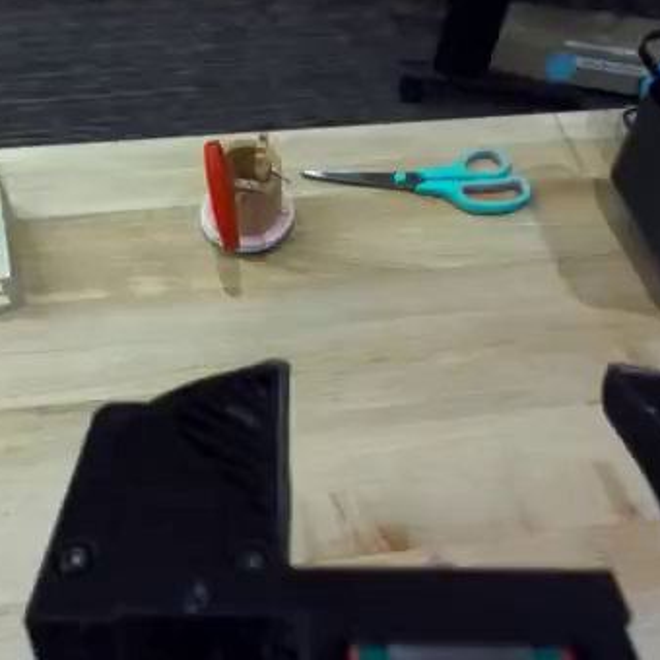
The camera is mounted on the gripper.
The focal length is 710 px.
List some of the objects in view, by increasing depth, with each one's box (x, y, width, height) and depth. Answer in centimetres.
- red marker: [204, 140, 35, 112]; 48.8 cm
- pink saucer: [200, 186, 95, 68]; 60.0 cm
- teal scissors: [303, 149, 227, 66]; 64.3 cm

